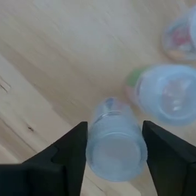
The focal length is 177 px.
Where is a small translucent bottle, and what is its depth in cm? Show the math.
Pixel: (116, 142)
Edge pixels: (88, 139), (143, 139)
Span in the image = 143 - 88 = 55 px
Physical span ≈ 2.8 cm
Depth = focal length * physical span / span in the image = 177 * 2.8 / 55 = 9.0 cm
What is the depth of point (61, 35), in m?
0.273
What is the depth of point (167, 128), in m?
0.305
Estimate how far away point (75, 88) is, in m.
0.288
